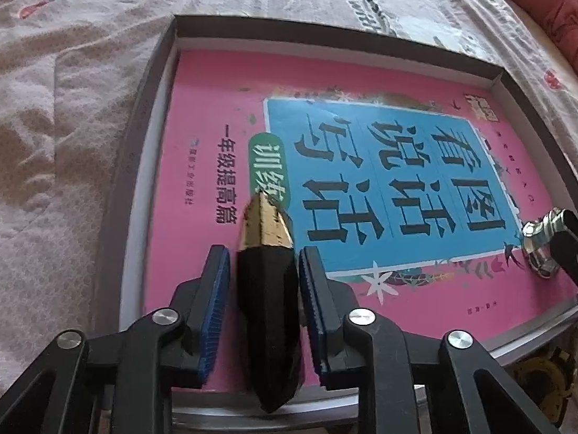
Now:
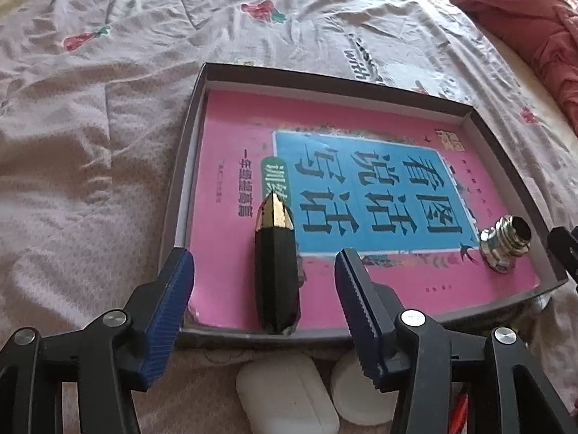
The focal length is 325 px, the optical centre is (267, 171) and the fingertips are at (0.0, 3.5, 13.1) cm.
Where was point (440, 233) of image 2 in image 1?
[482, 231]
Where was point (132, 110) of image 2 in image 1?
[83, 82]
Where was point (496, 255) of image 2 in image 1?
[541, 255]
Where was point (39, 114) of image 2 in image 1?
out of view
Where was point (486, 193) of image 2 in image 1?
[526, 174]
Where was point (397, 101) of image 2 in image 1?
[417, 58]
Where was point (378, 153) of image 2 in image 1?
[402, 124]
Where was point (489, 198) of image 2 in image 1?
[529, 180]
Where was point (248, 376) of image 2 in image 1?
out of view
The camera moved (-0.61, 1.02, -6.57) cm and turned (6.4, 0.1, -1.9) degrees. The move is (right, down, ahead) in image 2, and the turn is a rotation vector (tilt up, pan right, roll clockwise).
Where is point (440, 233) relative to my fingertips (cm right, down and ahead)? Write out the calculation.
Same point in image 1: (482, 231)
Lens distortion: too large to triangulate
Depth ≈ 22.5 cm
Right of the camera ≈ 13.5 cm
Down from the camera ≈ 4.9 cm
Offset = (right, down, depth) − fingertips = (13.5, 4.9, 22.5) − (0.0, 3.5, 13.1) = (13.5, 1.4, 9.4) cm
If I closed now, would that point be between the fingertips? no
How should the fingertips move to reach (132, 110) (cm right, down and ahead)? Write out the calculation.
Same point in image 1: (83, 82)
Lens distortion: too large to triangulate
Depth ≈ 25.7 cm
Right of the camera ≈ -11.6 cm
Down from the camera ≈ -5.2 cm
Offset = (right, down, depth) − fingertips = (-11.6, -5.2, 25.7) − (0.0, 3.5, 13.1) = (-11.6, -8.7, 12.6) cm
If I closed now, would that point be between the fingertips? no
